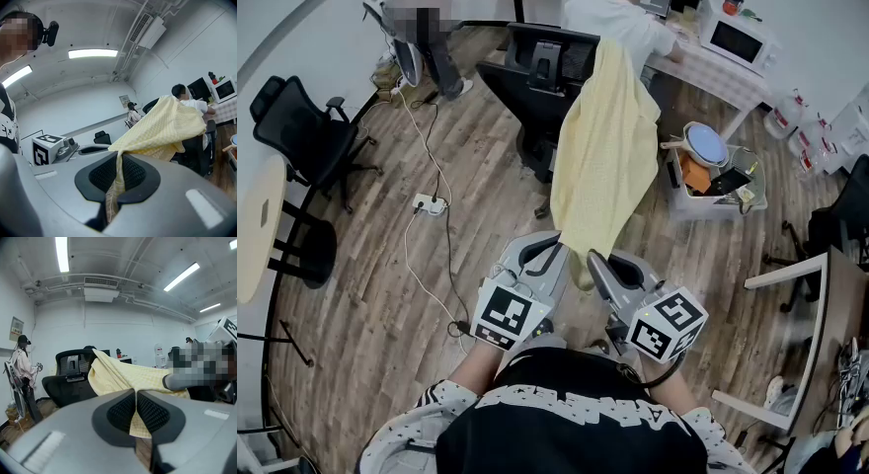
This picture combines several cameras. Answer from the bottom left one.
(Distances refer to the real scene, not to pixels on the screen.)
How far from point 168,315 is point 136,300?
2.312 meters

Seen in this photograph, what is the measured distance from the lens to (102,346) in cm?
239.1

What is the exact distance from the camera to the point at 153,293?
2357mm

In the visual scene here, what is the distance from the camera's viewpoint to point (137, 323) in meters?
2.690

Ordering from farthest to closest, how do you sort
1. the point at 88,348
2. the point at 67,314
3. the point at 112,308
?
the point at 112,308
the point at 67,314
the point at 88,348

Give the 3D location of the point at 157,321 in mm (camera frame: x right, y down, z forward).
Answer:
(1719, -1529, 2943)

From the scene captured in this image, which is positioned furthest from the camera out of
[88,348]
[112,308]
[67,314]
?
[112,308]

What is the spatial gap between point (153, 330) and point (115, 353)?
1833 mm

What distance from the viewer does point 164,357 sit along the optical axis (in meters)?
2.588

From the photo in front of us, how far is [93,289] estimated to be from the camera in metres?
1.669

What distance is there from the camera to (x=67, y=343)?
212.4 centimetres

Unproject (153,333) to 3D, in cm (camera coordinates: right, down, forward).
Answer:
(140.7, -91.4, 285.0)

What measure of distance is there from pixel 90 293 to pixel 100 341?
1433 millimetres

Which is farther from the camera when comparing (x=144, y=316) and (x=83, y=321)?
(x=144, y=316)

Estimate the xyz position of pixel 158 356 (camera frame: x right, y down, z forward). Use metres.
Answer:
(1.490, 0.042, 2.598)

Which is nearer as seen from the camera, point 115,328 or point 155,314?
point 115,328

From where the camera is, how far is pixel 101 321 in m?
2.391

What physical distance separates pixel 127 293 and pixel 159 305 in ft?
4.335

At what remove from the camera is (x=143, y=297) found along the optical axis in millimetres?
2495

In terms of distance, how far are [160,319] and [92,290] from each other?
2.966 meters

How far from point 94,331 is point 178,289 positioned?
3.942m

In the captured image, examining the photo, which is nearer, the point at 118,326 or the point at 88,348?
the point at 88,348

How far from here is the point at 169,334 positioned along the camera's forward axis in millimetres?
3090
